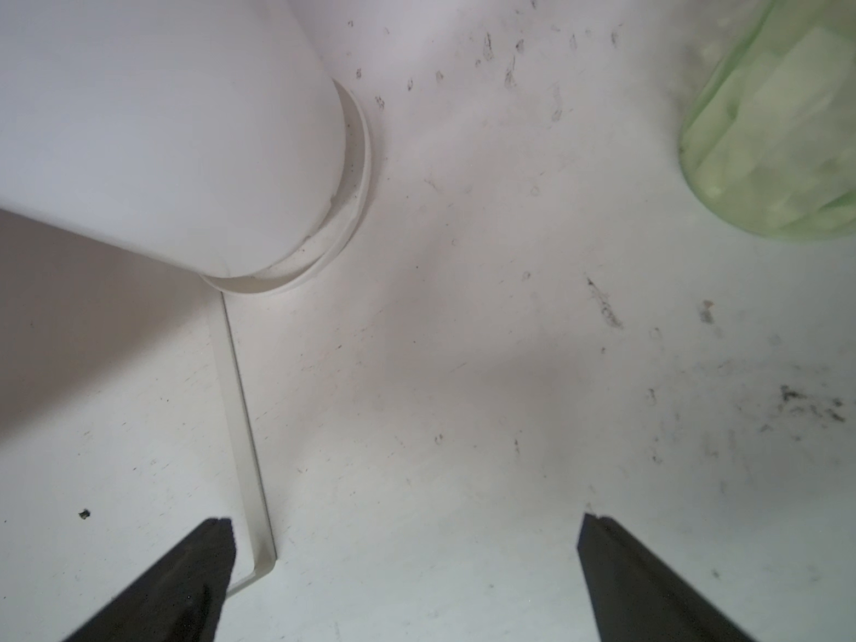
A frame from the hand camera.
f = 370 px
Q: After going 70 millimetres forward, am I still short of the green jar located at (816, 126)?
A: no
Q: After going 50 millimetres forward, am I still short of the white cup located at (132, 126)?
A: no
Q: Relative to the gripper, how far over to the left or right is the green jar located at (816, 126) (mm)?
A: right by 107
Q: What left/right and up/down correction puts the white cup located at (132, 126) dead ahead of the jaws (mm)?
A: left by 68 / up by 88
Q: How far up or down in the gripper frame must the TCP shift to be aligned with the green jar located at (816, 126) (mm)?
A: up by 88
